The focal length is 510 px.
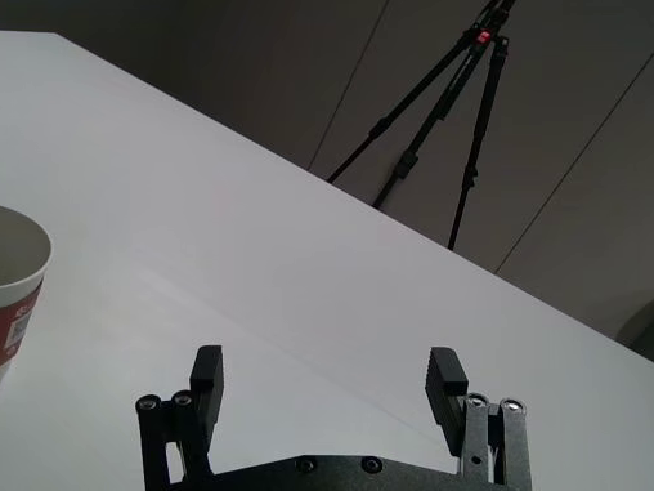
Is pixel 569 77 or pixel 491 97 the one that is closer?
pixel 491 97

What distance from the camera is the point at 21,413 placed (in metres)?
0.348

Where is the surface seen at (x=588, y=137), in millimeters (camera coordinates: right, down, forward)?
(1669, -693, 3285)

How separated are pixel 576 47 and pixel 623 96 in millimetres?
426

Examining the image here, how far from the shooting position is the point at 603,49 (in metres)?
2.990

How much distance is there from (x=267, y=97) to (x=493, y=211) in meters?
1.845

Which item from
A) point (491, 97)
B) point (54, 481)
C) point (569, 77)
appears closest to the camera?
point (54, 481)

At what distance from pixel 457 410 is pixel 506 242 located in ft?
12.773

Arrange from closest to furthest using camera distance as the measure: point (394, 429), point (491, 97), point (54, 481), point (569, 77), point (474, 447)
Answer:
point (474, 447), point (54, 481), point (394, 429), point (491, 97), point (569, 77)

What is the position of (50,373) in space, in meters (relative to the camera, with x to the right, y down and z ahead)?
(-0.211, 0.098, 0.376)

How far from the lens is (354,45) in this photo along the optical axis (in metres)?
3.297

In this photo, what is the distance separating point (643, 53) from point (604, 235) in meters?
1.234

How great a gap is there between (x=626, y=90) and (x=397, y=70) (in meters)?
1.371

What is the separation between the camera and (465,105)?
320.4 cm

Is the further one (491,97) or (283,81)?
(283,81)

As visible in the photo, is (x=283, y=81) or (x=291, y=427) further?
(x=283, y=81)

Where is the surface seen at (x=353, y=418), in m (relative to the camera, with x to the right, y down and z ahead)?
(0.023, 0.156, 0.466)

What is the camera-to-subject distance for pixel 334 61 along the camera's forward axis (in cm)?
338.4

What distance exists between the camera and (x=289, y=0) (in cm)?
322.8

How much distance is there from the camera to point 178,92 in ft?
12.422

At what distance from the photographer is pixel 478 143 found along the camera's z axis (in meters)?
1.881

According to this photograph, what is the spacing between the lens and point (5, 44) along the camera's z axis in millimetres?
991

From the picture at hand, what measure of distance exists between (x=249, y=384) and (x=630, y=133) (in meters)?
3.479
